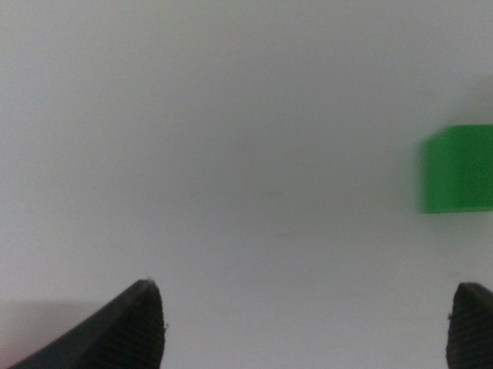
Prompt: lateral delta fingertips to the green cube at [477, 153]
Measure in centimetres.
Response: Close to 10.6 cm to the right.

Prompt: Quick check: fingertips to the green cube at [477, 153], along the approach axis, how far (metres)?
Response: Still 0.164 m.

